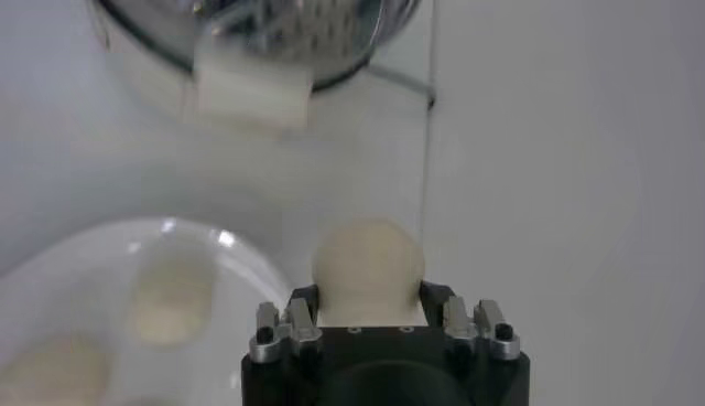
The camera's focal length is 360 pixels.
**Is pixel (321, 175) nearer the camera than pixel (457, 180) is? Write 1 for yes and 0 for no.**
1

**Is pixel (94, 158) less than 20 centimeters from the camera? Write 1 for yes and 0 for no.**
0

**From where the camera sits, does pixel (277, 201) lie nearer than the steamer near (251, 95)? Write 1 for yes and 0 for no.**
0

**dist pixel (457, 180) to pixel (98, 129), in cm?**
Pixel (98, 129) lies at a distance from pixel (457, 180) of about 49.7 centimeters.

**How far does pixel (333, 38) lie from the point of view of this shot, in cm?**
Along the camera's viewing axis, pixel (333, 38) is 27.8 centimeters out.

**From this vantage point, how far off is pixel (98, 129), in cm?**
The photo places pixel (98, 129) at a depth of 37.8 centimeters.

